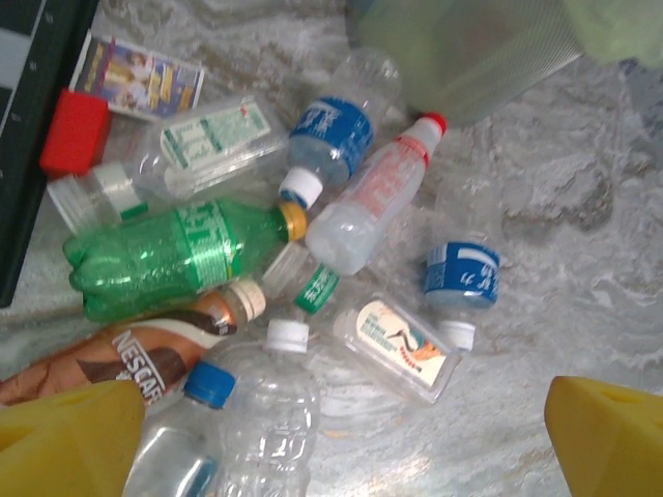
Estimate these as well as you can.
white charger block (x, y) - Not in the image.
the red-capped bottle distance from lens - 327 millimeters.
more distant: the card or the spot at x=578, y=173 - The spot at x=578, y=173.
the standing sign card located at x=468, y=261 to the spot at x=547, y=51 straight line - Not found.
the red block camera depth - 280 millimeters.
